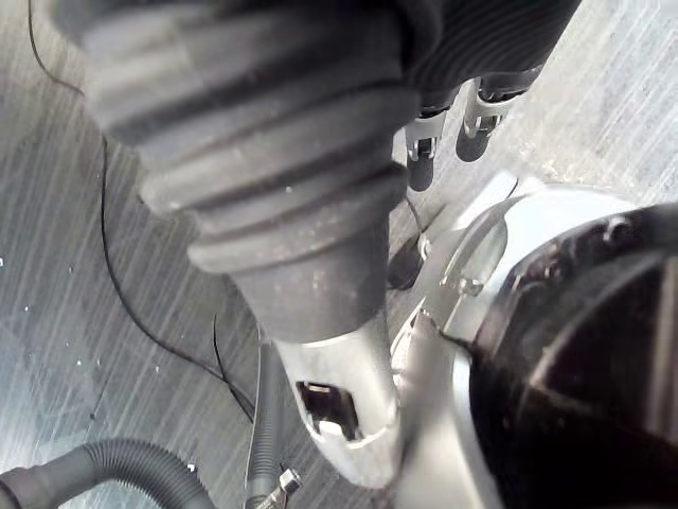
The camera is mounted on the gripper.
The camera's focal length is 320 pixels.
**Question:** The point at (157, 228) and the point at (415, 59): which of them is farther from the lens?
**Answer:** The point at (157, 228).

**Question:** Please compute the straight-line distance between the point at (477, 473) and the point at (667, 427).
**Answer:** 4 centimetres.

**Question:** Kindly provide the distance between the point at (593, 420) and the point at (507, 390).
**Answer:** 2 centimetres.

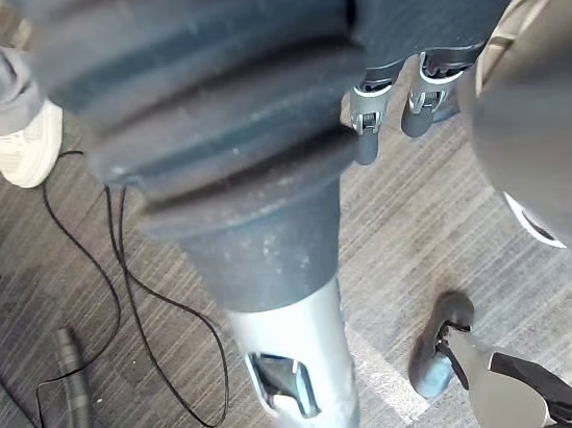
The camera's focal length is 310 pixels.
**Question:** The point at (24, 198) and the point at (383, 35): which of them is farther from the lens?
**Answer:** The point at (24, 198).

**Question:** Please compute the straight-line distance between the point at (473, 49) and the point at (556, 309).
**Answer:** 58 centimetres.

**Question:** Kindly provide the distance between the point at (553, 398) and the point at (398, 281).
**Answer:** 27 centimetres.

